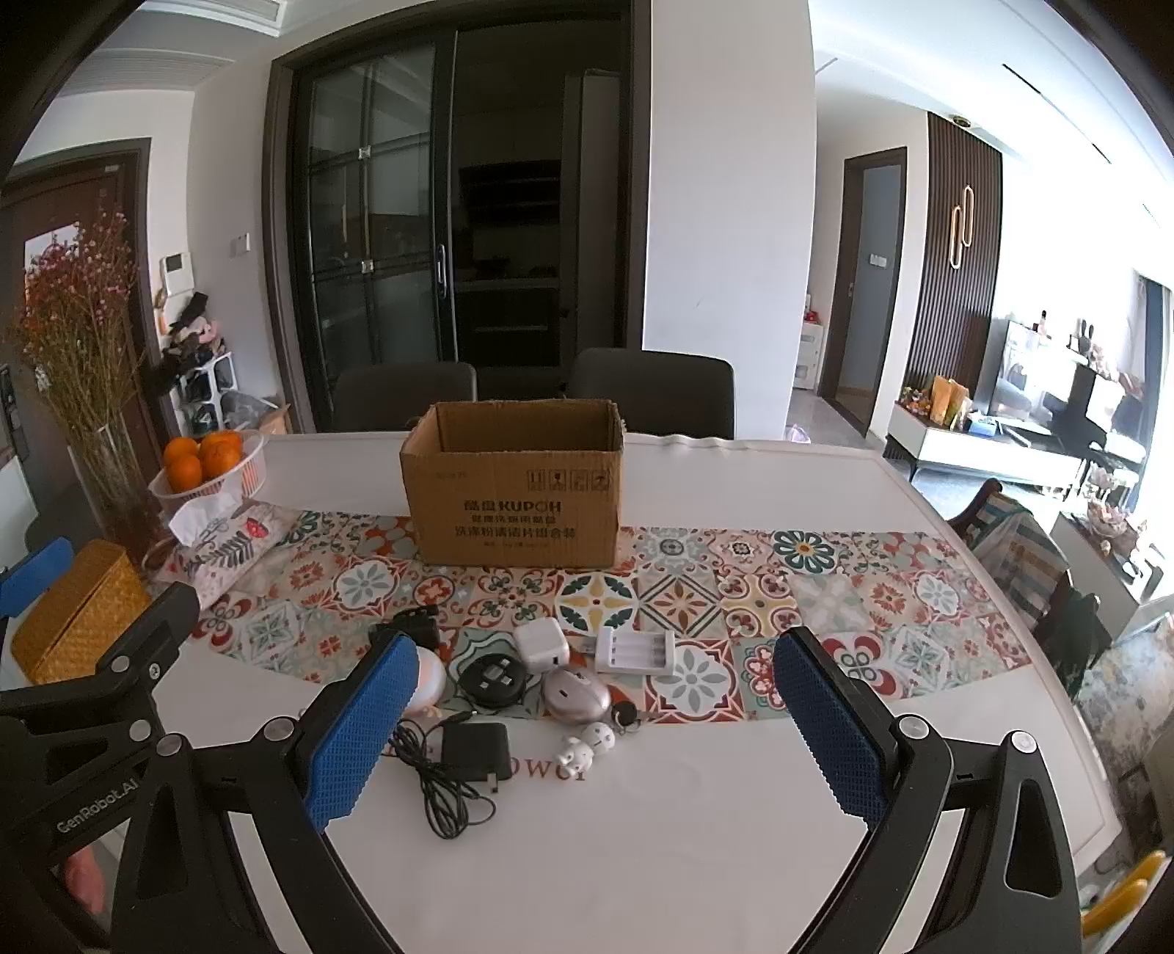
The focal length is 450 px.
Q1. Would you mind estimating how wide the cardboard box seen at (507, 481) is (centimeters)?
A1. roughly 22.5 centimeters

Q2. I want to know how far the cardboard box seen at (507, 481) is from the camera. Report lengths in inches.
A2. roughly 17.6 inches

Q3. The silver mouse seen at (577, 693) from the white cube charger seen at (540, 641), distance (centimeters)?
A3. roughly 6.7 centimeters

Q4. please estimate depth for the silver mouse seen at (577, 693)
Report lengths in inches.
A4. roughly 13.6 inches

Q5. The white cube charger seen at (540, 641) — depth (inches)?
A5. roughly 15.5 inches

